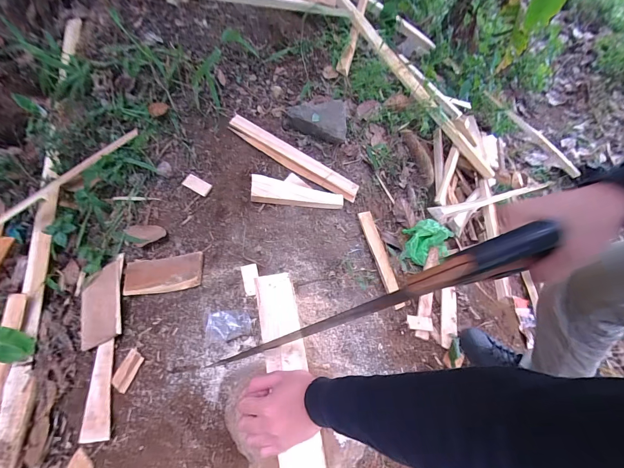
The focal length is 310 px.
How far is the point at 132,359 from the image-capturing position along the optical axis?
63.2 centimetres

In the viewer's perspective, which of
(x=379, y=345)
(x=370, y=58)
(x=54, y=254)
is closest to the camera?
(x=379, y=345)

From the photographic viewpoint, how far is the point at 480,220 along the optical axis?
1.14 m

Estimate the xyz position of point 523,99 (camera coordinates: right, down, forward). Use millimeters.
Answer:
(1446, -922, 2092)

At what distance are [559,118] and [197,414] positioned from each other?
2618mm

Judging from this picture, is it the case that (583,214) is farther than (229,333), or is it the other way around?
(229,333)

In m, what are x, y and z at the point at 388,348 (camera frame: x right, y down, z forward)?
(0.186, 0.279, 0.742)

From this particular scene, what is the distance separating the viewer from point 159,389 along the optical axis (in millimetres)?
608

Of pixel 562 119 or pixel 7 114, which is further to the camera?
pixel 562 119

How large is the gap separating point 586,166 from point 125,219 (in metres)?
2.31

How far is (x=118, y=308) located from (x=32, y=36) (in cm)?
156.1

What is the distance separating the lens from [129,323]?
2.290 ft

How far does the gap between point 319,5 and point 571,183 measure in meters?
1.56

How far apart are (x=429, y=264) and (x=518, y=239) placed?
729 mm

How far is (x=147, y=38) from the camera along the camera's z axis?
0.90 meters

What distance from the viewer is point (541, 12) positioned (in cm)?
168.6

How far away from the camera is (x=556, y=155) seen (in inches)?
69.98

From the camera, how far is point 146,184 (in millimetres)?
827

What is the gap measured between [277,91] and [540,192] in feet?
4.61

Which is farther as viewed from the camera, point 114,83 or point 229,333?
point 114,83

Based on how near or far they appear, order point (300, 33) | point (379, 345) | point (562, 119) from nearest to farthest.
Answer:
point (379, 345) → point (300, 33) → point (562, 119)

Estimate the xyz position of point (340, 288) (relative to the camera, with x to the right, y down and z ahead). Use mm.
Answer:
(71, 134, 753)

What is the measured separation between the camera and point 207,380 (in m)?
0.62
